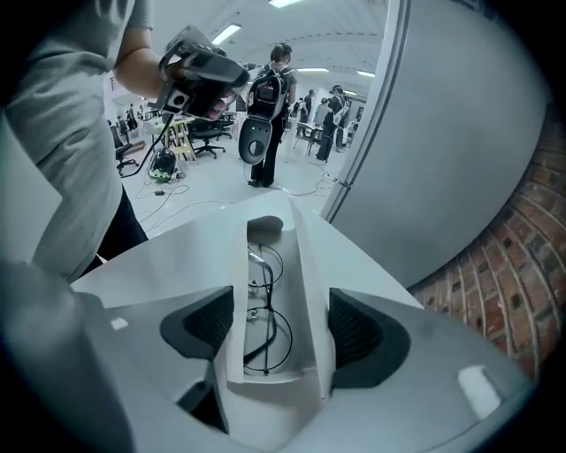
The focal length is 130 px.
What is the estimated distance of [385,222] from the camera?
435 mm

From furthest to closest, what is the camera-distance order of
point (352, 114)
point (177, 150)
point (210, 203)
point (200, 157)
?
point (352, 114) > point (200, 157) > point (177, 150) > point (210, 203)

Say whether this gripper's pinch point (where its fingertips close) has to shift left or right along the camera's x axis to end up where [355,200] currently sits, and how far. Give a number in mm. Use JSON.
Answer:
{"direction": "right", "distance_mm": 301}

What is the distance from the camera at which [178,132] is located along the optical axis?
5.307ft

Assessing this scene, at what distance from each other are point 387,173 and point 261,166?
56.81 inches

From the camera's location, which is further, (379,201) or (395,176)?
(379,201)

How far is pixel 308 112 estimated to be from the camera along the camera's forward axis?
3.794 metres

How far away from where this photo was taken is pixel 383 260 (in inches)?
19.61

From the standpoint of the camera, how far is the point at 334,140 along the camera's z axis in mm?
2540

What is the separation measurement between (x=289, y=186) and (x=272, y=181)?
252 millimetres

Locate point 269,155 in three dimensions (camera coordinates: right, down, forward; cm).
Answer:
(-14.4, -77.3, 141.3)

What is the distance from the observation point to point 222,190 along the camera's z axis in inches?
59.49

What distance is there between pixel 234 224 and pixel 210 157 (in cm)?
257.4

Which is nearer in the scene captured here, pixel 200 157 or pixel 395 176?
pixel 395 176

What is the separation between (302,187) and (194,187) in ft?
4.778

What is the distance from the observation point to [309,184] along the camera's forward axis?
6.456 feet

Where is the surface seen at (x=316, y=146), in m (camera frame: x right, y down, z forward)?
(0.977, -2.195, 3.433)

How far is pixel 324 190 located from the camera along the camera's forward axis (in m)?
1.936

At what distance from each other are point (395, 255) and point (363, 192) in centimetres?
29.8

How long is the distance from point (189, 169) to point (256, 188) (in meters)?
1.160

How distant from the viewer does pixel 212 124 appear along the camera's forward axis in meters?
2.008

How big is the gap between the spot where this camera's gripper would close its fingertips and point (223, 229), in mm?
121

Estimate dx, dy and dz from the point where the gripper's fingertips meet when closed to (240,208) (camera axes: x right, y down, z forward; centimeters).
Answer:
(-6.3, -7.8, 11.3)

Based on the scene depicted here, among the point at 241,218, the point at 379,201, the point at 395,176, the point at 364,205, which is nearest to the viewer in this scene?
the point at 241,218

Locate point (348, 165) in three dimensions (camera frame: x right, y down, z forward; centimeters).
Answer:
(24.4, -21.3, 43.3)

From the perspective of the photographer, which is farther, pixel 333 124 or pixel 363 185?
pixel 333 124

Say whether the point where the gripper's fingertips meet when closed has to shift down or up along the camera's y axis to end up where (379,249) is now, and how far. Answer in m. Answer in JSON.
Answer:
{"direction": "down", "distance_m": 0.063}
